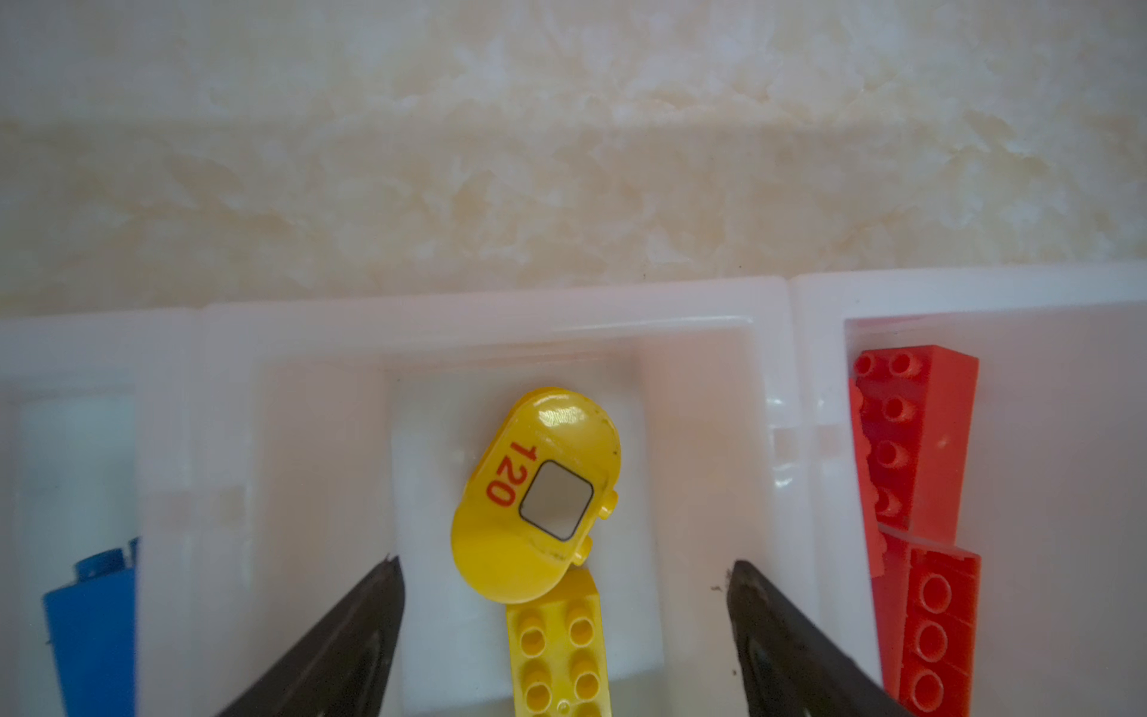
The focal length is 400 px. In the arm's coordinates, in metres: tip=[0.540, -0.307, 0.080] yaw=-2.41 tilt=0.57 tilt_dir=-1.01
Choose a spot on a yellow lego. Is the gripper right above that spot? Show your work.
Yellow lego: pixel (551, 625)
Spot straight below the gripper: (551, 538)
Gap right in the image ≈ 0.001 m
Gap up in the image ≈ -0.030 m
Image right, in the arm's axes = (cos(yaw), sin(yaw)) = (cos(-2.41), sin(-2.41)) = (-0.744, -0.668)
Image up, in the arm's axes = (-sin(yaw), cos(yaw)) = (0.668, -0.744)
Move = gap right × image right + gap up × image up = 0.001 × (-0.744, -0.668) + (-0.030) × (0.668, -0.744) = (-0.021, 0.022) m
New position = tip + move = (0.540, -0.307) + (-0.021, 0.022) = (0.519, -0.285) m
Length of the move = √((-0.021)² + 0.022²) = 0.030 m
Lined up (within 0.02 m)? 0.030 ≥ 0.02, so no
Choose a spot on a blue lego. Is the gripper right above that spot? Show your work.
Blue lego: pixel (89, 610)
Spot straight below the gripper: (551, 538)
Gap right in the image ≈ -0.125 m
Gap up in the image ≈ -0.013 m
Image right, in the arm's axes = (cos(yaw), sin(yaw)) = (cos(-2.41), sin(-2.41)) = (-0.744, -0.668)
Image up, in the arm's axes = (-sin(yaw), cos(yaw)) = (0.668, -0.744)
Move = gap right × image right + gap up × image up = -0.125 × (-0.744, -0.668) + (-0.013) × (0.668, -0.744) = (0.084, 0.093) m
New position = tip + move = (0.540, -0.307) + (0.084, 0.093) = (0.624, -0.214) m
Length of the move = √(0.084² + 0.093²) = 0.125 m
Lined up (within 0.02 m)? 0.125 ≥ 0.02, so no
